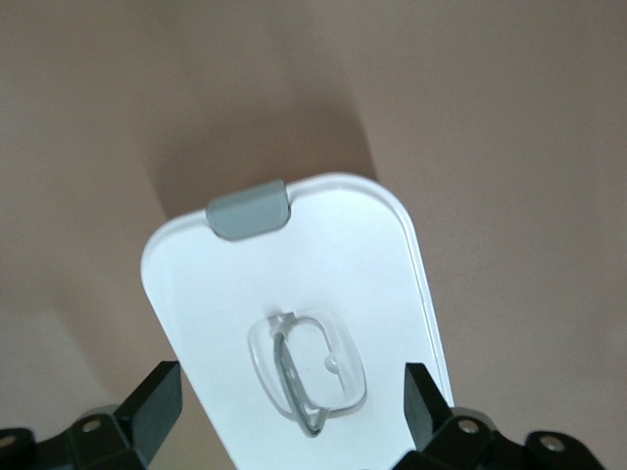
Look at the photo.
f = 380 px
- pixel (285, 181) depth estimate: 439 mm.
- the box at pixel (294, 322) distance from lens: 332 mm.
